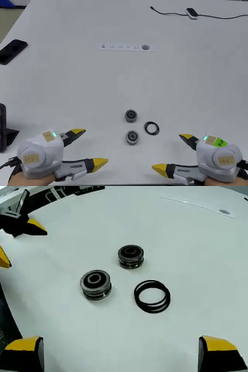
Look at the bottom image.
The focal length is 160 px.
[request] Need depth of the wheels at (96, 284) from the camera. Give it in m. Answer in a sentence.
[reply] I'd say 0.198m.
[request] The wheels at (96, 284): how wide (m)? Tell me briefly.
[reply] The wheels at (96, 284): about 0.041m.
